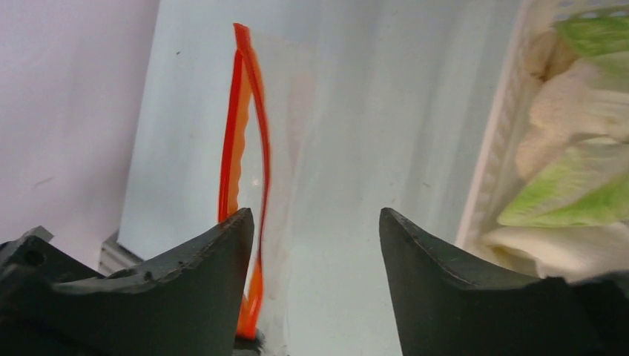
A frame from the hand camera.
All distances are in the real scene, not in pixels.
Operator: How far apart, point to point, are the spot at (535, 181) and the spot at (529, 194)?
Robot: 1.0 cm
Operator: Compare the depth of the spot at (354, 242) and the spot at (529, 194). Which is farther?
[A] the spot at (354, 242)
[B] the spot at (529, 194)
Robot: A
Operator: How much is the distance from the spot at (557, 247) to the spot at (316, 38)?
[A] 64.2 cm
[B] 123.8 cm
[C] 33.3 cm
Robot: C
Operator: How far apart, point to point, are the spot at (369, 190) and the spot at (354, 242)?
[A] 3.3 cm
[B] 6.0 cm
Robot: B
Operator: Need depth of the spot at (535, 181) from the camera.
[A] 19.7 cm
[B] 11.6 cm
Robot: A
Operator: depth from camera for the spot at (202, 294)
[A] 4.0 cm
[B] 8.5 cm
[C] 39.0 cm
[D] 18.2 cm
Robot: B
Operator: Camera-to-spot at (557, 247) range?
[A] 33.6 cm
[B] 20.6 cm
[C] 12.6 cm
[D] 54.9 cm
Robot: B
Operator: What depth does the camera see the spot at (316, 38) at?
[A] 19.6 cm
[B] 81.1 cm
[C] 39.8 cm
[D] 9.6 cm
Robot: C
